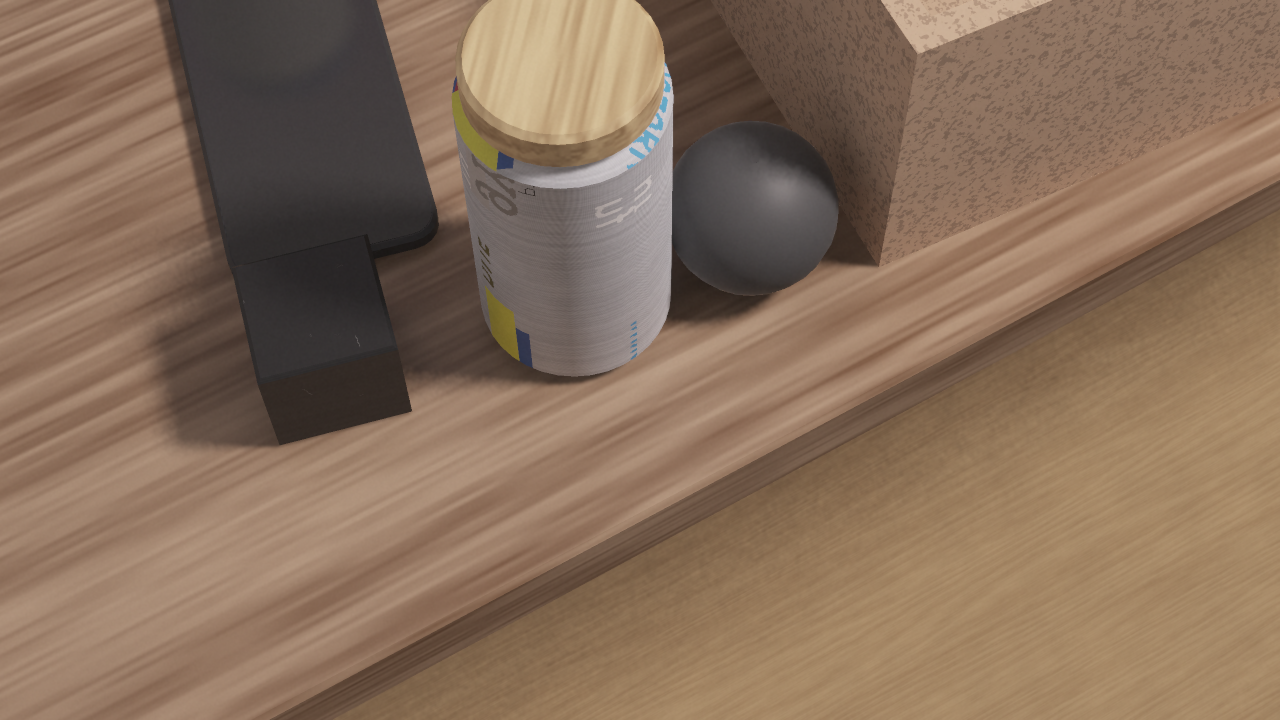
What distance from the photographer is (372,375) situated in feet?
2.135

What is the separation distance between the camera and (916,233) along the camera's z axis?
697mm

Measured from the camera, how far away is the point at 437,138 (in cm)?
73.3

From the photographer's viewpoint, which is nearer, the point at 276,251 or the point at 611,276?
the point at 611,276

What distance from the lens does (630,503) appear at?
2.176ft

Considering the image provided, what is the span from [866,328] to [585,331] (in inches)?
4.04

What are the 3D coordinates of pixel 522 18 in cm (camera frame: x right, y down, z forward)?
(-3.4, -9.8, 58.5)

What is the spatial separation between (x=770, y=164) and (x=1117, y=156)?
0.141 metres

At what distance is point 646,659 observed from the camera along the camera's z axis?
5.272ft

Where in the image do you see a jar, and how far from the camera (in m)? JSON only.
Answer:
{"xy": [567, 178], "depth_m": 0.580}

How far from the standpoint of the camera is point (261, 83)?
73.5 cm

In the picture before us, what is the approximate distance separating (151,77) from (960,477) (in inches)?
41.43

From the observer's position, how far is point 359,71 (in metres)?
0.738

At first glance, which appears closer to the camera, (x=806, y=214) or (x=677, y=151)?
(x=806, y=214)

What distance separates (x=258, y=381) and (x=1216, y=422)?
48.23 inches

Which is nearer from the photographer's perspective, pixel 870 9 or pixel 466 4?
pixel 870 9

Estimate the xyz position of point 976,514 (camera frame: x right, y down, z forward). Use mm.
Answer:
(274, 126, 1665)

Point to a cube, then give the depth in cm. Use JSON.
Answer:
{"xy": [321, 339], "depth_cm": 64.2}

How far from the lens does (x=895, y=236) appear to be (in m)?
0.692
